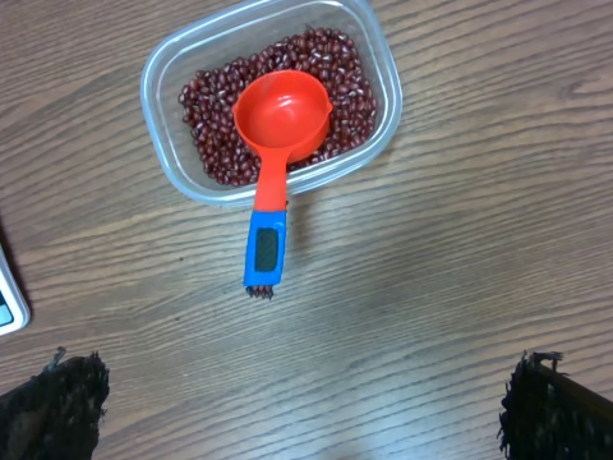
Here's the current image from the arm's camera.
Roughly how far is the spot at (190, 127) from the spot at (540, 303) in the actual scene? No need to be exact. Approximately 0.30 m
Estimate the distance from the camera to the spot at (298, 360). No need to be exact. Approximately 0.34 m
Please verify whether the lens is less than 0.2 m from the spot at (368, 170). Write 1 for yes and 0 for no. 0
